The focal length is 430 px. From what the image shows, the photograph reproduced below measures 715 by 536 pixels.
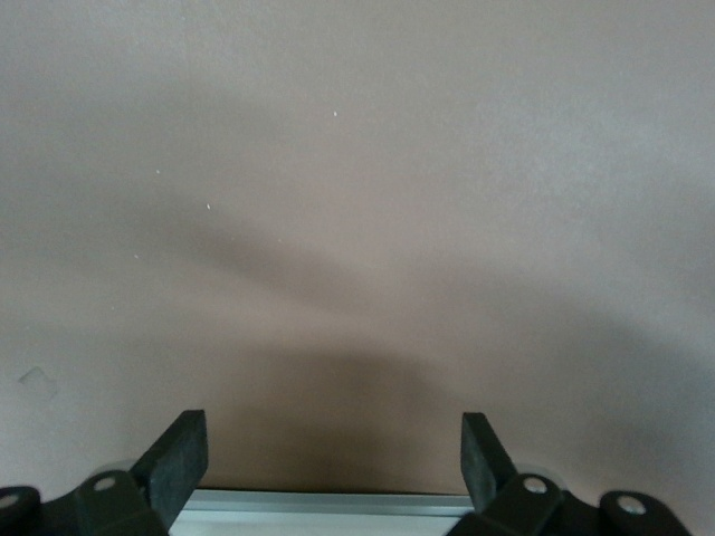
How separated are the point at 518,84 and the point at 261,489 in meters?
0.335

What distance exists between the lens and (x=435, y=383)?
1.003 ft

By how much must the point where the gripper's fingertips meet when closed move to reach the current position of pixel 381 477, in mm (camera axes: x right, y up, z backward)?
(26, -95, -166)

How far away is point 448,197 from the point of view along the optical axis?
0.873 feet

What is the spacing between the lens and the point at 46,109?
250 millimetres

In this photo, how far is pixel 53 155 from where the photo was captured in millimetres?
258

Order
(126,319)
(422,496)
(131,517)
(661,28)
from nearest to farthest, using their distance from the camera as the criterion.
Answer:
(131,517) < (661,28) < (126,319) < (422,496)

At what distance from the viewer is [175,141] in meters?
0.256

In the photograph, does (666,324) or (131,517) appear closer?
(131,517)

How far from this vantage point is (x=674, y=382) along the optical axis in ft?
1.004

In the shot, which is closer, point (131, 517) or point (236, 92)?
point (131, 517)

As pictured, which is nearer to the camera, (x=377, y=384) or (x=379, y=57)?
(x=379, y=57)

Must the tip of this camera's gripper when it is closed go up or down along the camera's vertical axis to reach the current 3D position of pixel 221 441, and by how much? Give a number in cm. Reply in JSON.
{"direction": "down", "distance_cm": 6.3}

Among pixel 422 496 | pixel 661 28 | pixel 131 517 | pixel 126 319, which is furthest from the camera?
pixel 422 496

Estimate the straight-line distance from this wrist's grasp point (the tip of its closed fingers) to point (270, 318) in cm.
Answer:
13.9

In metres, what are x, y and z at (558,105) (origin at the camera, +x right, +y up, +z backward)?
(0.115, 0.097, -0.250)

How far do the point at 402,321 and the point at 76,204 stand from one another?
0.720 ft

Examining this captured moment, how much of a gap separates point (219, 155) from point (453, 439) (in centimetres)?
25.4

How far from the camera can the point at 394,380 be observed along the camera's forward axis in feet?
1.000

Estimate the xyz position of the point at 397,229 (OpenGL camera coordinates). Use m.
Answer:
(0.023, 0.027, -0.272)

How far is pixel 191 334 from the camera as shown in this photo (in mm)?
293

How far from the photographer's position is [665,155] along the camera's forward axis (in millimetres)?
259

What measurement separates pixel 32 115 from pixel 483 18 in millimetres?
264

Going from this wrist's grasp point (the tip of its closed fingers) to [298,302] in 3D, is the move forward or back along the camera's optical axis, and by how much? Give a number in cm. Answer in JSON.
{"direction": "forward", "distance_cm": 12.2}

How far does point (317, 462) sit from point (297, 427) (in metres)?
0.035

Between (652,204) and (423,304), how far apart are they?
155mm

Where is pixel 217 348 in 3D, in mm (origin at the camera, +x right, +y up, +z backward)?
(-99, -52, -297)
